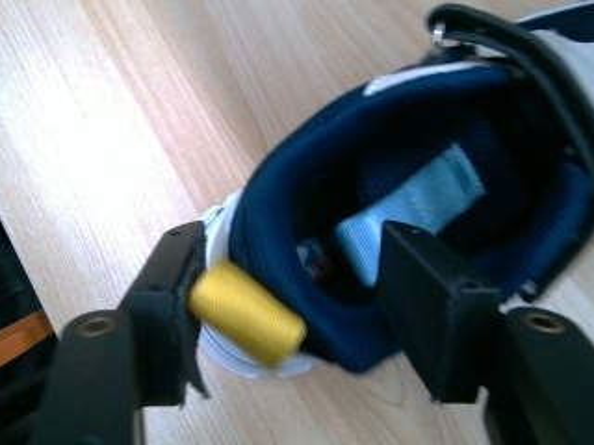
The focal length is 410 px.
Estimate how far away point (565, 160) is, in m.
0.11
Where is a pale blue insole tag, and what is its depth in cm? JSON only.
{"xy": [440, 190], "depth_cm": 13.8}
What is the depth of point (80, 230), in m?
0.19
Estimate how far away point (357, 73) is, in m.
0.20
